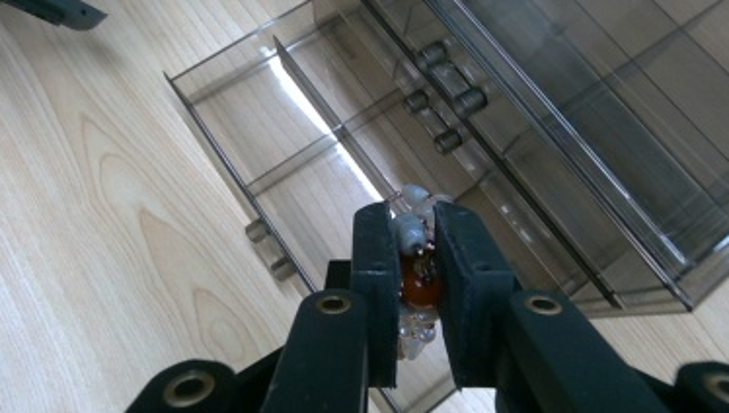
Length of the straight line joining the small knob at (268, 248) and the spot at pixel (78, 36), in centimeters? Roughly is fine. 19
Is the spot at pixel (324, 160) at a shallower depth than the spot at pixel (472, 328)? Nope
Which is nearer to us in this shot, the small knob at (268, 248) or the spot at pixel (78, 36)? small knob at (268, 248)
